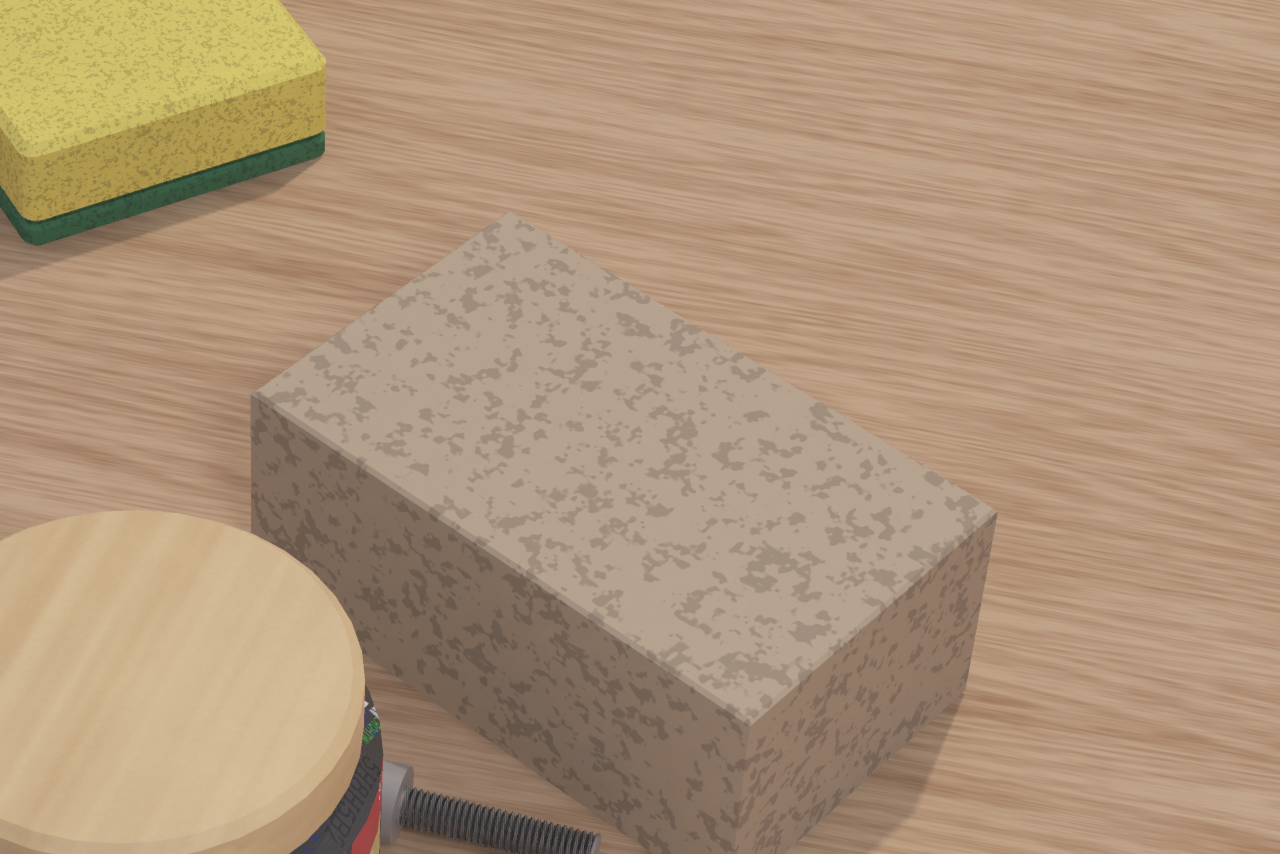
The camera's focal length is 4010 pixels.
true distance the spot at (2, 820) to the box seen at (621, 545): 0.154 meters
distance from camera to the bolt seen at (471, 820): 0.751 meters
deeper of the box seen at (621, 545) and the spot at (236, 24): the spot at (236, 24)
